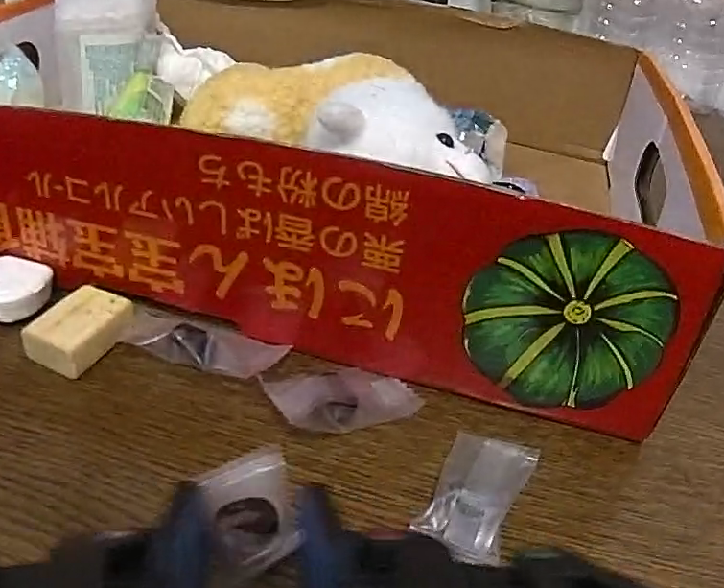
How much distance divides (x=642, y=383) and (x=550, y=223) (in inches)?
2.27

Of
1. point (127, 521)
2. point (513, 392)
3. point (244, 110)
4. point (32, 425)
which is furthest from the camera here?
point (244, 110)

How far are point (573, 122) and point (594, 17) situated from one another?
20.4cm

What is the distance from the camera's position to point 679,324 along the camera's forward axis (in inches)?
7.15

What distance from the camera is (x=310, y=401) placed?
0.629ft

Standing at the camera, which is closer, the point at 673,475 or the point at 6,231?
the point at 673,475

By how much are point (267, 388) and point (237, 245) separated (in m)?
0.043

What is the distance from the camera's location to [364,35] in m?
0.385

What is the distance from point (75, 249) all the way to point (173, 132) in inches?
2.53

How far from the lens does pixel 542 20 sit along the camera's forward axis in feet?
1.693

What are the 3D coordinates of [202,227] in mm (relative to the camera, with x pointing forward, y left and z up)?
(205, 46, 20)

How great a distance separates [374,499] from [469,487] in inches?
0.99

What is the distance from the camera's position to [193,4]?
398 mm

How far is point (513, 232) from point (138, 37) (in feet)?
0.712

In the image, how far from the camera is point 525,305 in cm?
19.1

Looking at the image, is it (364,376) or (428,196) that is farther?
(364,376)

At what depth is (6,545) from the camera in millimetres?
151

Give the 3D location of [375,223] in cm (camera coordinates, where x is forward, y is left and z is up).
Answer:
(18.9, -0.4, 1.9)

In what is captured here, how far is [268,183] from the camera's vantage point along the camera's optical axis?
191 millimetres

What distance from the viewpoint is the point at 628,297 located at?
0.182 m

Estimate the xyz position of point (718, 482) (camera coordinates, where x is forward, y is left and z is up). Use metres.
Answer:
(0.199, -0.114, -0.057)

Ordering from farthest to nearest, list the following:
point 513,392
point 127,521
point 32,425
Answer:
point 513,392, point 32,425, point 127,521

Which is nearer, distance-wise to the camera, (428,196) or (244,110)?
(428,196)
